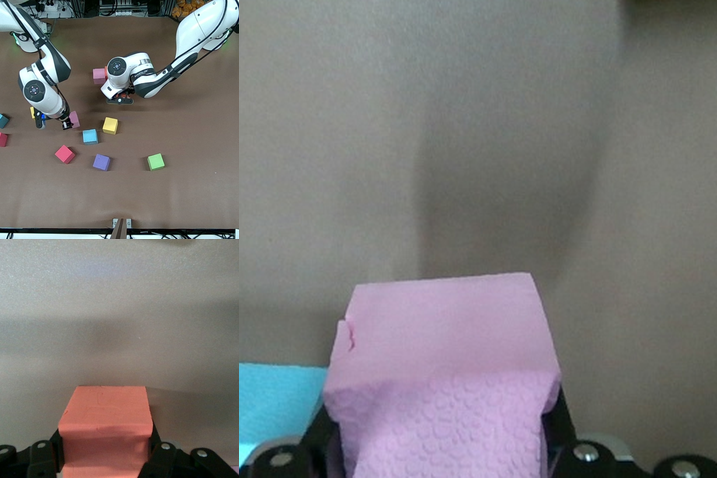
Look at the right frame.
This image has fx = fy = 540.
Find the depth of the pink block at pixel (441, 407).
It's roughly 0.133 meters from the lens.
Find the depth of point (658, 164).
It's roughly 0.240 meters from the lens.
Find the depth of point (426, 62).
It's roughly 0.224 meters from the lens.
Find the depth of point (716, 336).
It's roughly 0.263 meters from the lens.
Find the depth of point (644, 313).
It's roughly 0.258 meters from the lens.
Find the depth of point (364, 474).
It's roughly 0.136 meters from the lens.
